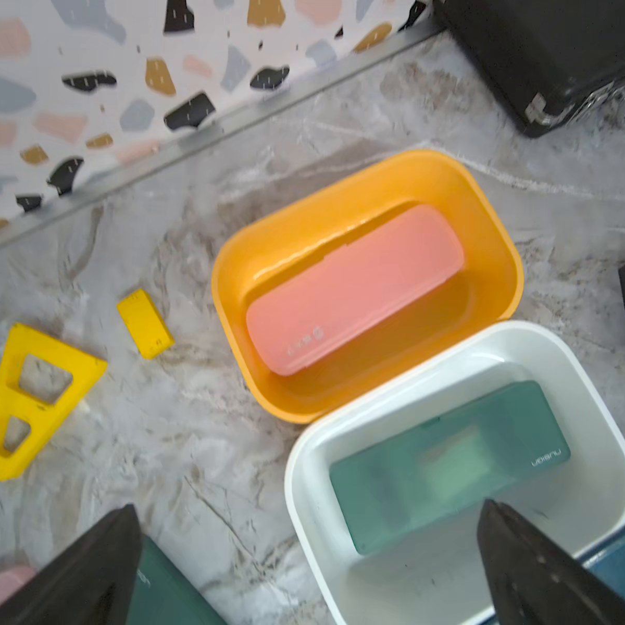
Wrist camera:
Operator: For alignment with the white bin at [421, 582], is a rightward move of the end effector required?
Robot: yes
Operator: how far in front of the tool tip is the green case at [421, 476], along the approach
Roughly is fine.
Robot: ~15cm
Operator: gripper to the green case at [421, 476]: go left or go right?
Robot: right
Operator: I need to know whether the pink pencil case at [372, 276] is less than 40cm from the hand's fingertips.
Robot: yes
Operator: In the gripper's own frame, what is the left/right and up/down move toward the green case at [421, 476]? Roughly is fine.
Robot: right 9cm; down 15cm
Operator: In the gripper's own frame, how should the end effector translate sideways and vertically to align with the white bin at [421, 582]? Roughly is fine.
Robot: right 9cm; down 22cm
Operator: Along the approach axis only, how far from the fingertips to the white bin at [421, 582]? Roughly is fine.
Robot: ~11cm
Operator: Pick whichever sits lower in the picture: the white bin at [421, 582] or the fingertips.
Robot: the white bin at [421, 582]
